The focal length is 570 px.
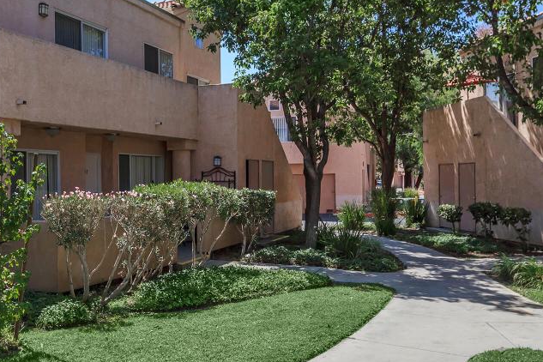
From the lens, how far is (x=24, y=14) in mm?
12087

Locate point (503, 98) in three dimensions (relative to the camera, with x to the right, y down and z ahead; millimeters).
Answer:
(8066, -2980, 21765)

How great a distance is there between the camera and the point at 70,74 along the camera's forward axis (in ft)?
38.7

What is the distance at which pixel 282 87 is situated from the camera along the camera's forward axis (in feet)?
44.5

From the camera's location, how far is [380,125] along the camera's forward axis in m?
22.1

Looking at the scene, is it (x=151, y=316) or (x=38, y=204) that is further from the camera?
(x=38, y=204)

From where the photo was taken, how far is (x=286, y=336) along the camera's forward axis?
24.0ft

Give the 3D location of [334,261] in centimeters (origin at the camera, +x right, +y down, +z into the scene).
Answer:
(142, 186, 1380)

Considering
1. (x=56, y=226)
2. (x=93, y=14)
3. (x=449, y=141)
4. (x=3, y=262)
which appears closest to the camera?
(x=3, y=262)

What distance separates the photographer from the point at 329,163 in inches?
1520

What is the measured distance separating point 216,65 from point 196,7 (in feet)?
23.6

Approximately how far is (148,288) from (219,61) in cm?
1530

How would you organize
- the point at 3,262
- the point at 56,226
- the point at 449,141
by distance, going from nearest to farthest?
the point at 3,262 → the point at 56,226 → the point at 449,141

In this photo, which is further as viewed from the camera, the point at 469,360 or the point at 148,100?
the point at 148,100

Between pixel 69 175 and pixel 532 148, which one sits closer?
pixel 69 175

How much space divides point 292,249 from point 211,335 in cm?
807

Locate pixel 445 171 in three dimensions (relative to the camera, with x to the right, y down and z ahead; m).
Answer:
(6.59, -0.38, 23.49)

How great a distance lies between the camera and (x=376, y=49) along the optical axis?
15.9 m

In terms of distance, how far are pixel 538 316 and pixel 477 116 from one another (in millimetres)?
13114

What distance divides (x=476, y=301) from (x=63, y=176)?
919 centimetres

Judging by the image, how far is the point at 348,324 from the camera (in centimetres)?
807

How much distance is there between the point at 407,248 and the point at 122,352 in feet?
42.4

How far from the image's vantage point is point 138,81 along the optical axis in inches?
569
